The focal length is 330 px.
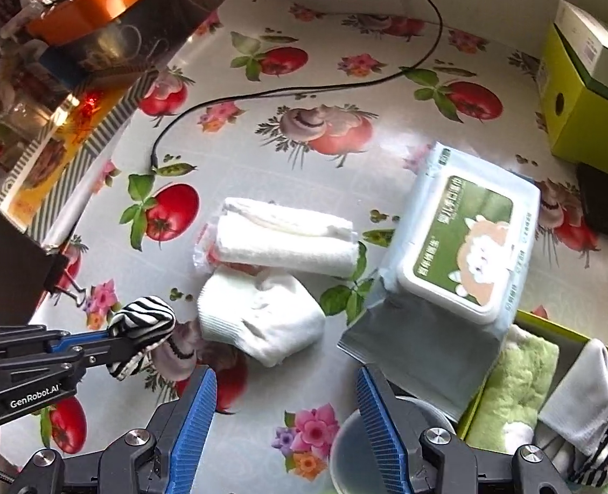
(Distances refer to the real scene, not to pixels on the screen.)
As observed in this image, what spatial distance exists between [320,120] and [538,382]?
306mm

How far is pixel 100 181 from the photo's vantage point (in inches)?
13.98

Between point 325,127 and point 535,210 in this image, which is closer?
point 535,210

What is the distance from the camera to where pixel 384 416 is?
0.277 ft

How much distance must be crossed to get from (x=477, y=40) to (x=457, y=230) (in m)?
0.369

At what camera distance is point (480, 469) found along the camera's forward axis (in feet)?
0.203

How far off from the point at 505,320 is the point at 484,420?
0.200ft

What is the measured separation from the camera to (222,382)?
23.5 centimetres

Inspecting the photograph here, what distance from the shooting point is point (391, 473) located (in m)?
0.070

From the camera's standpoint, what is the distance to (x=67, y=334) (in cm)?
19.0

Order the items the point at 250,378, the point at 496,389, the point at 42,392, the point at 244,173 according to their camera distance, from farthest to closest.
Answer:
the point at 244,173 > the point at 250,378 > the point at 496,389 > the point at 42,392

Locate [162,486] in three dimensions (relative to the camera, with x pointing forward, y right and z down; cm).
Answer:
(5.3, -3.0, 5.1)

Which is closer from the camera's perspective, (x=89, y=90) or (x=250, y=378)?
(x=250, y=378)

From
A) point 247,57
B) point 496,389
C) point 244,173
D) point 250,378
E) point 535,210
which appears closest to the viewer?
point 496,389

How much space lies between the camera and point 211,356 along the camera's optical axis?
0.807 ft

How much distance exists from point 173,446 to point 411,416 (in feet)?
0.219

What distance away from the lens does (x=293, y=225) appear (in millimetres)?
237

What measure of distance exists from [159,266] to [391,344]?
0.222 m

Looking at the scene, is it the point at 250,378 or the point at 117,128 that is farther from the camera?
the point at 117,128

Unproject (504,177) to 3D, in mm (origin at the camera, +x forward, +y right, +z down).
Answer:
(200, 141, -53)

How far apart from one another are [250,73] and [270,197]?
0.703 ft

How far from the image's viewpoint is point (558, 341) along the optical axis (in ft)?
0.568

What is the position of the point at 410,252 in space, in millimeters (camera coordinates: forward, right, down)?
(183, 61, 2)
